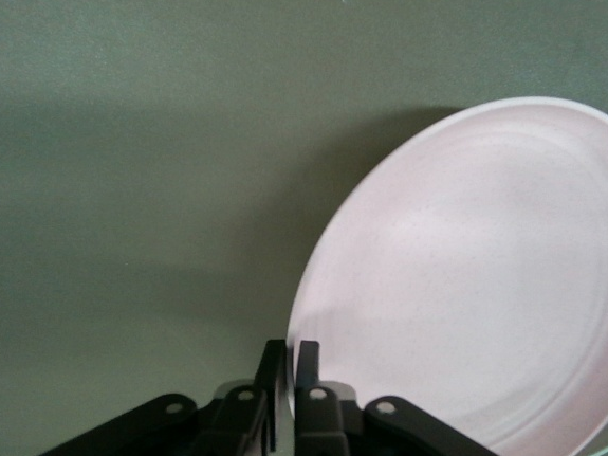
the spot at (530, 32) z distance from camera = 18.3 cm
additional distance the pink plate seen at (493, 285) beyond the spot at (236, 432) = 9.7 cm
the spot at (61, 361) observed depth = 23.9 cm
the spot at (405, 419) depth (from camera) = 10.5 cm
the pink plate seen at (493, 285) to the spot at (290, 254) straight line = 10.1 cm
